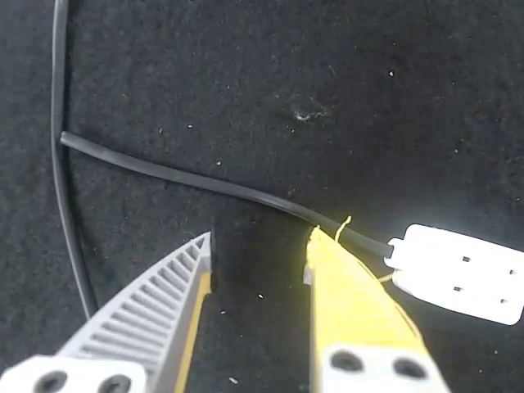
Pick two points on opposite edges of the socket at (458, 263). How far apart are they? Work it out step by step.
True size ≈ 2.9 cm
Opposite edges: (447, 308), (466, 236)
Apparent size = √((466 - 447)² + (308 - 236)²) = 74 px
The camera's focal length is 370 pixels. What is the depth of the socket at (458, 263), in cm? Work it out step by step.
Distance from the camera = focal length · true size / apparent size = 370 · 2.9 / 74 = 14.5 cm
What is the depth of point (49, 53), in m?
0.14
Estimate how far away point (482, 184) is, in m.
0.16
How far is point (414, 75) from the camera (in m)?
0.16
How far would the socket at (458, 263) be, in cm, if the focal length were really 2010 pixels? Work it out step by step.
Distance from the camera = focal length · true size / apparent size = 2010 · 2.9 / 74 = 78.8 cm
